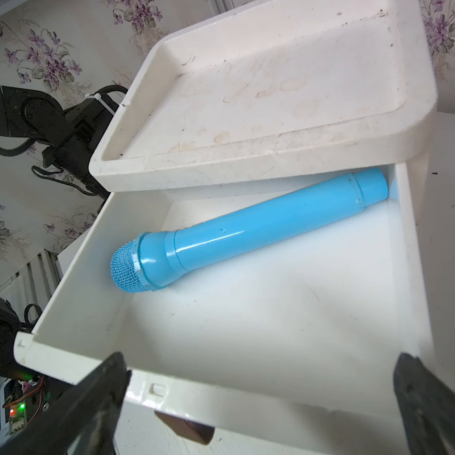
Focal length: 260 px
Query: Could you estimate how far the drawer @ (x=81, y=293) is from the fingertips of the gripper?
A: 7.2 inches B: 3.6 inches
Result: A
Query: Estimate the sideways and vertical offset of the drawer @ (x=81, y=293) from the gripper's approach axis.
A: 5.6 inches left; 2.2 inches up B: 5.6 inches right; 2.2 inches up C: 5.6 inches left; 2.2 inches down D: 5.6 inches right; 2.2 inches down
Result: C
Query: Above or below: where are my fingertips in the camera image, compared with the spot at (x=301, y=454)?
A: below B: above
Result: B
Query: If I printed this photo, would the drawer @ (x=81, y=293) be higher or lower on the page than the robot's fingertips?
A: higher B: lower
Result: A
